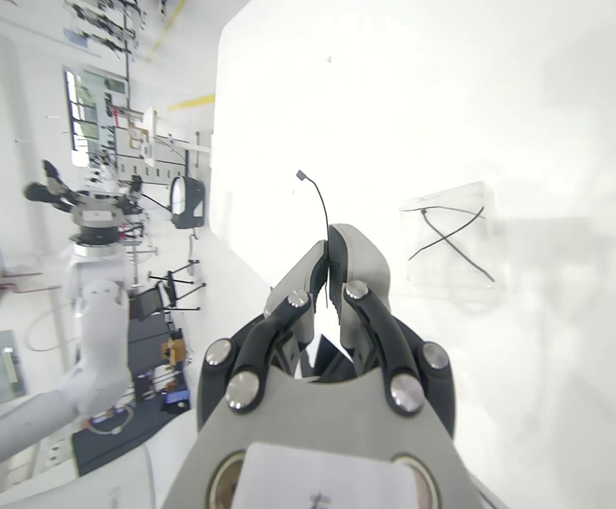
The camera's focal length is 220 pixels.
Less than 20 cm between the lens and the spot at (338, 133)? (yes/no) No.
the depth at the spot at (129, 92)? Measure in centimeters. 445.6 cm.
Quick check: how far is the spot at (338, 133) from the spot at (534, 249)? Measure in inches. 10.2 in.
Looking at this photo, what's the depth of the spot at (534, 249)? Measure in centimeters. 15.2 cm.
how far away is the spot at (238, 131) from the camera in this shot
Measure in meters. 0.549 m.
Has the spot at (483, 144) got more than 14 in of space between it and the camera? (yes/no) No.
